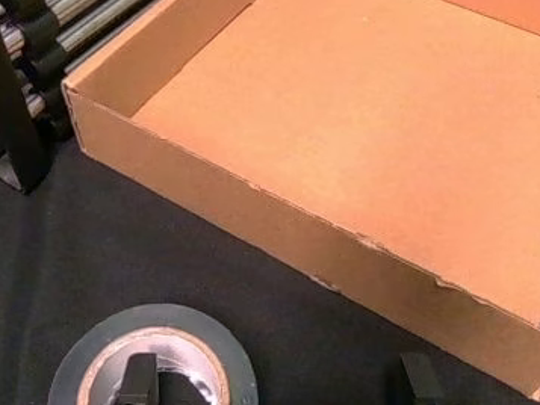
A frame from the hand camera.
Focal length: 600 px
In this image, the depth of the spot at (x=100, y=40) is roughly 0.244 m.
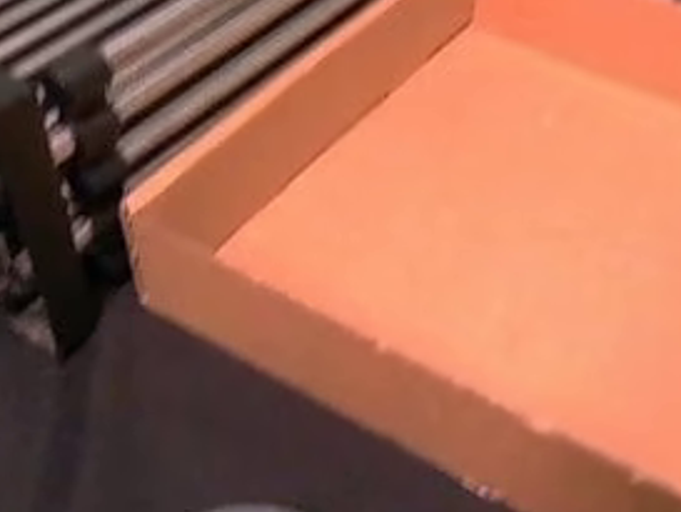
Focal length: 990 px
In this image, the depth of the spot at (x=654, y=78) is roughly 0.378 m.
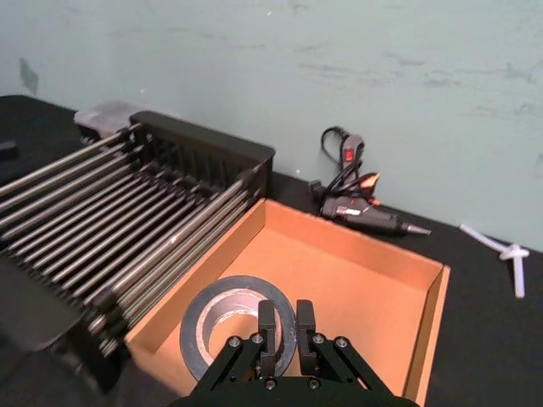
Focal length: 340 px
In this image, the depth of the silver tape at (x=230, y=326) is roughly 0.299 m.
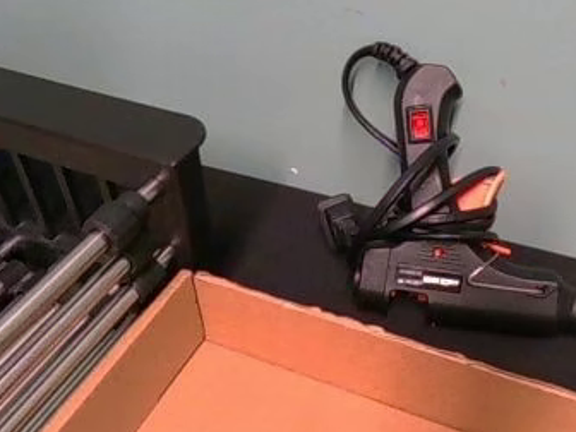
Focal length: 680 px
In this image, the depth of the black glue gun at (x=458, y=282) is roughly 0.287 m.
